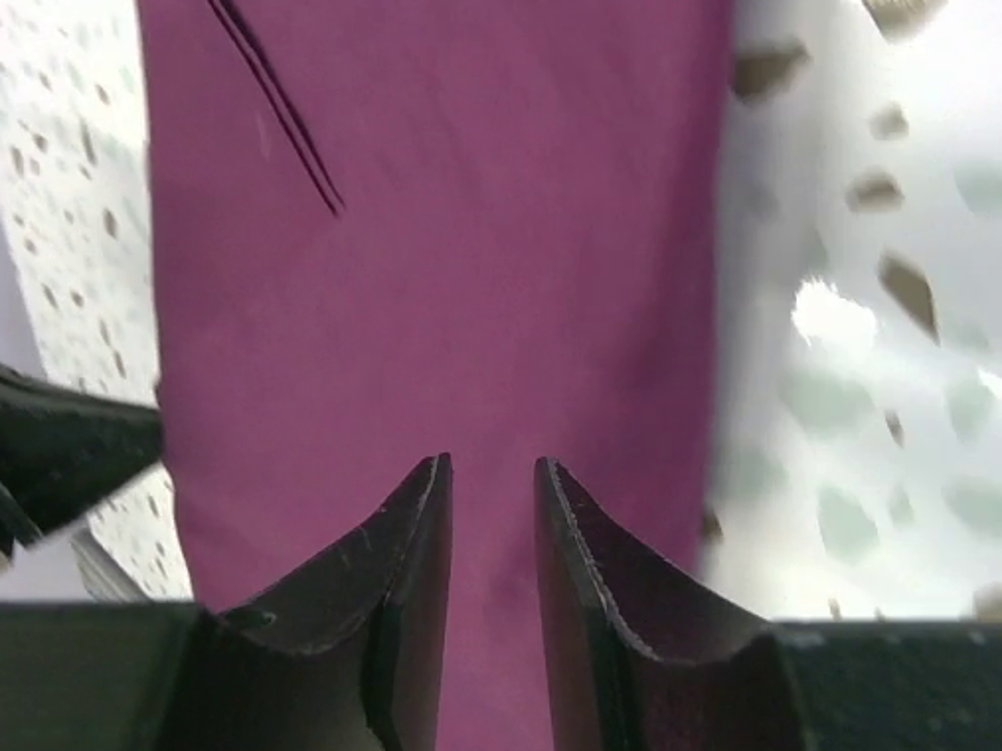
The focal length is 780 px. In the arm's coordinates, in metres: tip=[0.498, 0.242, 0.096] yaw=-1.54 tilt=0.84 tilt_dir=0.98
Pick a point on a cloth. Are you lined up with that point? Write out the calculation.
Cloth: pixel (483, 192)
Spot straight below the gripper: (683, 366)
Offset right in the picture ~ -0.069 m
Offset up in the picture ~ 0.035 m
Picture right, in the arm's axes = (cos(yaw), sin(yaw)) = (cos(-1.54), sin(-1.54)) = (0.031, -1.000)
Picture up, in the arm's axes = (-sin(yaw), cos(yaw)) = (1.000, 0.031)
Move = offset right * picture right + offset up * picture up = -0.069 * (0.031, -1.000) + 0.035 * (1.000, 0.031) = (0.033, 0.070) m
Target = tip + move = (0.498, 0.242) + (0.033, 0.070) = (0.531, 0.312) m
Length of the move = sqrt(0.033**2 + 0.070**2) = 0.077 m
Lined up (within 0.02 m)? 0.077 >= 0.02, so no
